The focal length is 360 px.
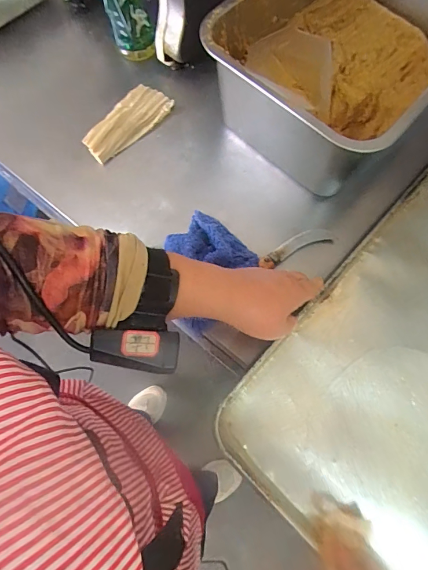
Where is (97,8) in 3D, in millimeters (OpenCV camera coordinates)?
(-204, -485, 606)

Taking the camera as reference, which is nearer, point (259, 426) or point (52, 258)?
point (52, 258)

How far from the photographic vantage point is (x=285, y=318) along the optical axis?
0.352 metres

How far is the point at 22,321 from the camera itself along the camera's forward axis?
0.281 m

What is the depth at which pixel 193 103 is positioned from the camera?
21.69 inches

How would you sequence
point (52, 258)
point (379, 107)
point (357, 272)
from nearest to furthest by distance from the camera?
point (52, 258)
point (357, 272)
point (379, 107)

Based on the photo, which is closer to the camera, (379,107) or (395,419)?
(395,419)

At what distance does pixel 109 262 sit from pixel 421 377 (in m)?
0.366

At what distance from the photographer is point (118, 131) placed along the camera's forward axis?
52.3 centimetres

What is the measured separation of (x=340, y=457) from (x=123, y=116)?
1.749 feet

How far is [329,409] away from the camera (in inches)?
16.01

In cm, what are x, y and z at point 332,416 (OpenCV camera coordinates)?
(13.3, 14.5, 40.4)

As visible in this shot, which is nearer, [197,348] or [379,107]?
[379,107]

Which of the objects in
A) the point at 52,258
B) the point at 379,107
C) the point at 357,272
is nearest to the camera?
the point at 52,258

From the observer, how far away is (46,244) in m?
0.271

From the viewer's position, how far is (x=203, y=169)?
0.518 m

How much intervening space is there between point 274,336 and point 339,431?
0.142m

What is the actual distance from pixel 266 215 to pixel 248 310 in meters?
0.216

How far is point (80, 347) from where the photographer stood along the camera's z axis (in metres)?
0.301

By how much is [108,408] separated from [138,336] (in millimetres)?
181

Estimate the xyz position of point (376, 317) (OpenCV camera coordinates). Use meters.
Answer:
(0.200, 0.039, 0.431)

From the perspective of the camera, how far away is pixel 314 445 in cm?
40.0

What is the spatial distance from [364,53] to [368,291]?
384mm
